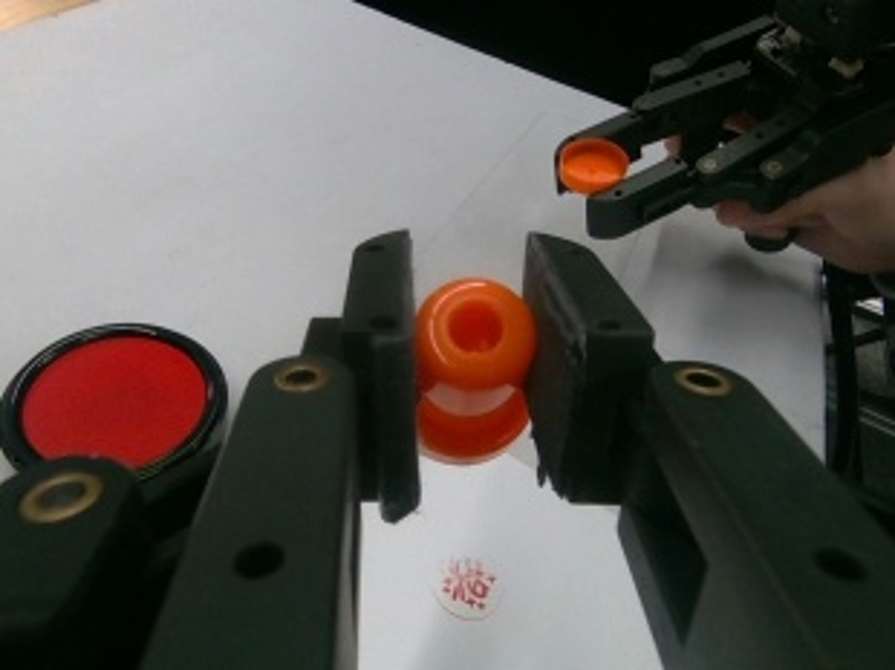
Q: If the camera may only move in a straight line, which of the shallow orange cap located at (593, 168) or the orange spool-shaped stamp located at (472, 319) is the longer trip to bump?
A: the shallow orange cap
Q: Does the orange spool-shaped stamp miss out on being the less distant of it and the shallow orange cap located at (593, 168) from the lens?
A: no
